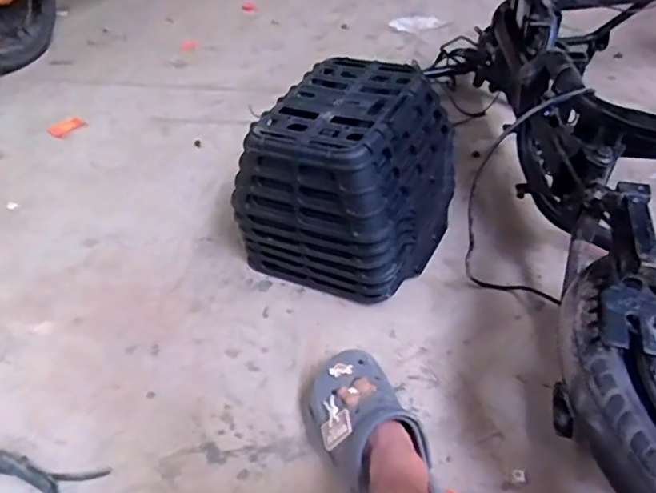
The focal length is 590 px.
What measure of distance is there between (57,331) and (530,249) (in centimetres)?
75.7

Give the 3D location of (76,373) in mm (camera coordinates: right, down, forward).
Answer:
(-358, 181, 842)

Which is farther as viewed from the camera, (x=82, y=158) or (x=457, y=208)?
(x=82, y=158)

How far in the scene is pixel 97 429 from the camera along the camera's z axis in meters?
0.771

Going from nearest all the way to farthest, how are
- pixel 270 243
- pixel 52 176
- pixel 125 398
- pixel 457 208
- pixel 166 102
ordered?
pixel 125 398 → pixel 270 243 → pixel 457 208 → pixel 52 176 → pixel 166 102

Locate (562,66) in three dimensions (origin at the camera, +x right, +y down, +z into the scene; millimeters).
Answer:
(342, -263, 860)

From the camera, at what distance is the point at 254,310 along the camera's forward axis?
2.963ft

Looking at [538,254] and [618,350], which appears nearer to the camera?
[618,350]

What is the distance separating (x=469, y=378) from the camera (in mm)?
782

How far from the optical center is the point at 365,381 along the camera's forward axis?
71.9cm

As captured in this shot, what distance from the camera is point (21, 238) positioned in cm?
106.5

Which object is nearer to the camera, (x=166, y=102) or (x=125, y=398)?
(x=125, y=398)

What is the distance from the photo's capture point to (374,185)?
0.777 m

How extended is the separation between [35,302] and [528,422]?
76.9cm

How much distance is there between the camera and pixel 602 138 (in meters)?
0.822

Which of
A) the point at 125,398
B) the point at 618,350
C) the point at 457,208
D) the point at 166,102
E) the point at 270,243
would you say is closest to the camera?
the point at 618,350

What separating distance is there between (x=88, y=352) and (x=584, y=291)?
26.65 inches

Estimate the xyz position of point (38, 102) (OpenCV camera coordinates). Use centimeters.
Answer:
(-70.6, -35.2, 144.0)

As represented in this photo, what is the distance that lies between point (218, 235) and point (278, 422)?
0.394 m

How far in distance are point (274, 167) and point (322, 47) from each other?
0.832m

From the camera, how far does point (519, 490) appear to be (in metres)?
0.675

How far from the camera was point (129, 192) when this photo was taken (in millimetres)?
1118

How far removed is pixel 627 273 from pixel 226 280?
593 millimetres
